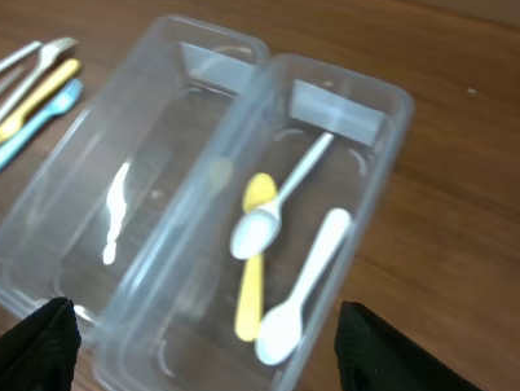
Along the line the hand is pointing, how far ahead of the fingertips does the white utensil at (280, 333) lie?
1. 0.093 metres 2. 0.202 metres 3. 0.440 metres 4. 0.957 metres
2
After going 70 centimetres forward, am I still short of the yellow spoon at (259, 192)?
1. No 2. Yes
1
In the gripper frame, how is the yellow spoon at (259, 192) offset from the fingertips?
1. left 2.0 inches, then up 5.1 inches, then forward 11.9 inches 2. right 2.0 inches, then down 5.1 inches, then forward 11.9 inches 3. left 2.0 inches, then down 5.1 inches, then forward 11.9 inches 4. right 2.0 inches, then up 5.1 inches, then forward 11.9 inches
2
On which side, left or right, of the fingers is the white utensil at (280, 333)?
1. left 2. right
2
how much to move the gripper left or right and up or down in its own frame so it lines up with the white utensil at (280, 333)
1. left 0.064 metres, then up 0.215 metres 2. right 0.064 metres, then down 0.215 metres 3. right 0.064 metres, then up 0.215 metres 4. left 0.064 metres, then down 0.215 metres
2
